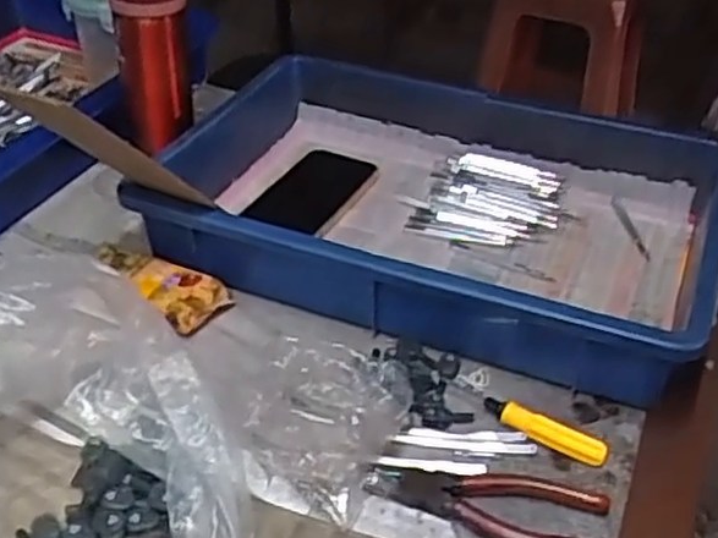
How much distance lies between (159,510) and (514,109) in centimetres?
44.4

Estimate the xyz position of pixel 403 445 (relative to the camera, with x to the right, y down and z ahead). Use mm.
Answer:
(28, 111, 532)

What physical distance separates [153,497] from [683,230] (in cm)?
46.5

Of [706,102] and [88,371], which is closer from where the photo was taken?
[88,371]

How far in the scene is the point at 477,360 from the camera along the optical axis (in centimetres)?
58.3

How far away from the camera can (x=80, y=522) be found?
0.48 m

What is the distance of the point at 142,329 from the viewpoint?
509 mm

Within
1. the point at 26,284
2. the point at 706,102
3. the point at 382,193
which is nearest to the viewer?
the point at 26,284

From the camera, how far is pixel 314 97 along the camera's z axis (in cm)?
81.5

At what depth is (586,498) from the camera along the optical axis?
1.610ft

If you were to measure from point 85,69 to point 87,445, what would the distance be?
53.2cm

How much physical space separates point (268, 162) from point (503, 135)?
0.687ft

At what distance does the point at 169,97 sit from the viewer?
0.72 m

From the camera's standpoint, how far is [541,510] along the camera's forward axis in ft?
1.62

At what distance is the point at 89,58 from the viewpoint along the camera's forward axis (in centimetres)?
89.7

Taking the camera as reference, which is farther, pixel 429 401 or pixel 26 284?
pixel 429 401

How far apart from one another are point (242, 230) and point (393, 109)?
25.4 centimetres

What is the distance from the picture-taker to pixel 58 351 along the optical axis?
1.645ft

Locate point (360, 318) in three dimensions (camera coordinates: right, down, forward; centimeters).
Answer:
(0.1, 3.6, 61.6)

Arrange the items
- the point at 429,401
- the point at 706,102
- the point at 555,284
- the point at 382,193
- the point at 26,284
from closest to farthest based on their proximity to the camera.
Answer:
the point at 26,284, the point at 429,401, the point at 555,284, the point at 382,193, the point at 706,102

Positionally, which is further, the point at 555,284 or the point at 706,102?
the point at 706,102

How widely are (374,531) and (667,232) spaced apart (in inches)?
14.31

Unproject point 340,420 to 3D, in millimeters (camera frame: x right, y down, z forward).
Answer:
(-10, 85, 475)
